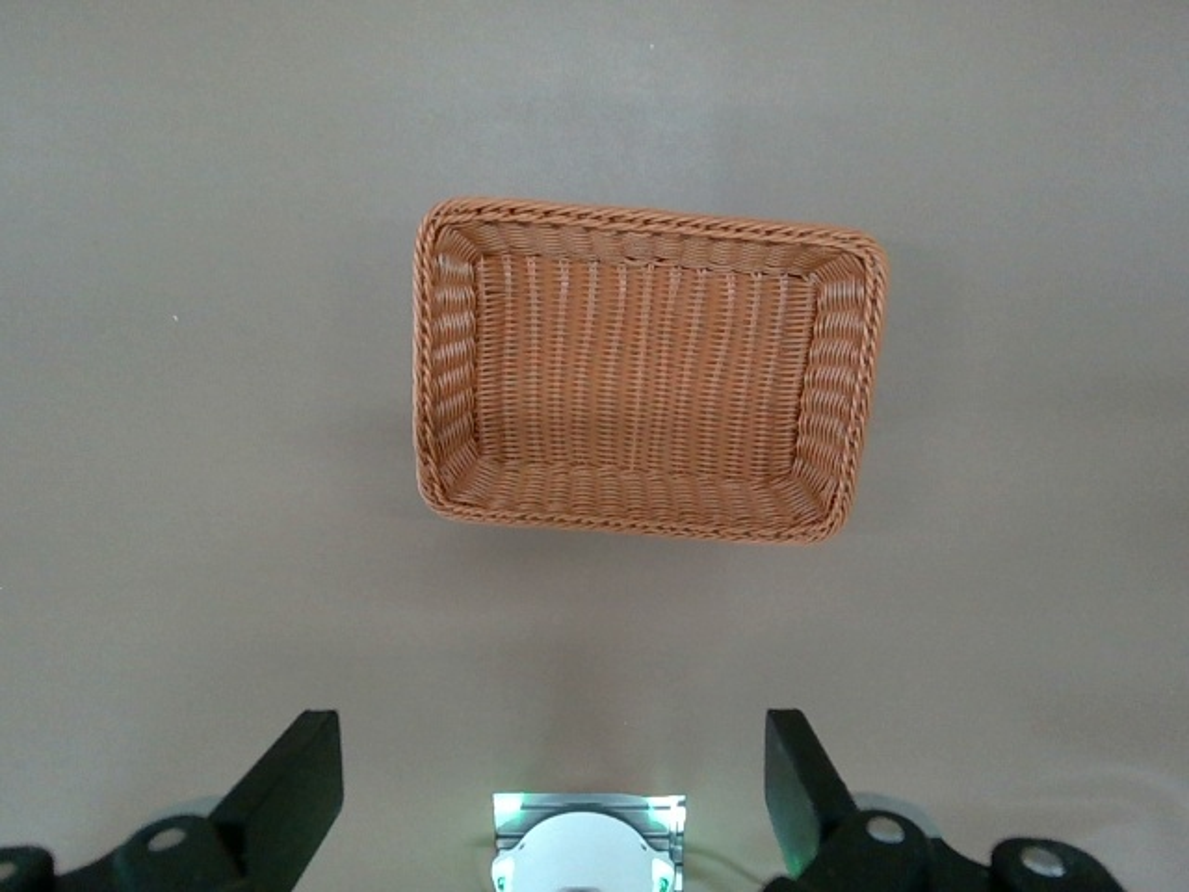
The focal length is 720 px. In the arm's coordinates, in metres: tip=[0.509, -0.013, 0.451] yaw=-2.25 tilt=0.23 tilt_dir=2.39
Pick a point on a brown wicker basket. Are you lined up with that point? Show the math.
Brown wicker basket: pixel (649, 222)
Going straight down, the gripper lands at: (596, 361)
Offset right in the image ~ 0.040 m
Offset up in the image ~ 0.110 m
Image right, in the arm's axes = (cos(yaw), sin(yaw)) = (cos(-2.25), sin(-2.25)) = (-0.628, -0.778)
Image up, in the arm's axes = (-sin(yaw), cos(yaw)) = (0.778, -0.628)
Move = offset right * image right + offset up * image up = 0.040 * (-0.628, -0.778) + 0.110 * (0.778, -0.628) = (0.060, -0.100) m
Target = tip + move = (0.509, -0.013) + (0.060, -0.100) = (0.569, -0.113) m
Distance to move = sqrt(0.060**2 + (-0.100)**2) = 0.117 m
Lined up (within 0.02 m)? 0.117 >= 0.02, so no
